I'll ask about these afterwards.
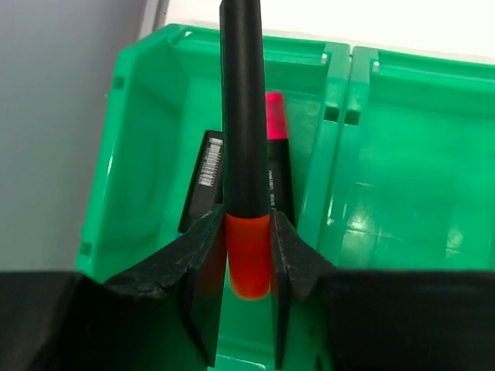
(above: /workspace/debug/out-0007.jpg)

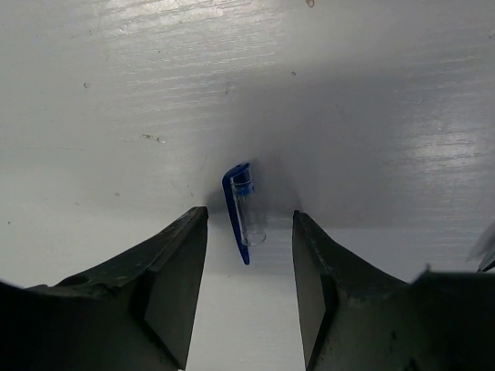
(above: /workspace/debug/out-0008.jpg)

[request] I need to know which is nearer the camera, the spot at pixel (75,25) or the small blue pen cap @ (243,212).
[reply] spot at pixel (75,25)
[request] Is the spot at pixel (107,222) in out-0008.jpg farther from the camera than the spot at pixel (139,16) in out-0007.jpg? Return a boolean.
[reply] false
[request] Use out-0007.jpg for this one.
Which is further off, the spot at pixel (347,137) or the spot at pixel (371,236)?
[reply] spot at pixel (371,236)
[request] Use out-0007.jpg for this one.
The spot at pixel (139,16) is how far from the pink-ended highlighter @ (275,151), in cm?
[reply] 17.0
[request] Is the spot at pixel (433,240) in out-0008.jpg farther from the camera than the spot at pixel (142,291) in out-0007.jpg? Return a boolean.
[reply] true
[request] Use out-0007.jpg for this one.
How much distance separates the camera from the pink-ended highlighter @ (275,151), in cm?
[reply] 22.6
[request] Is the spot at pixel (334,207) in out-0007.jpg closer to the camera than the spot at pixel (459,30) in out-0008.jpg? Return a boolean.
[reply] false
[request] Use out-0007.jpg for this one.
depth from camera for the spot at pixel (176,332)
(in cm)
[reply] 7.3
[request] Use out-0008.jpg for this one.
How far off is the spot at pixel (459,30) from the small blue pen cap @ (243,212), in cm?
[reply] 10.2
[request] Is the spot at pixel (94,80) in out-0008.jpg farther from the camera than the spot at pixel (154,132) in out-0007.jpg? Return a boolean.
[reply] false
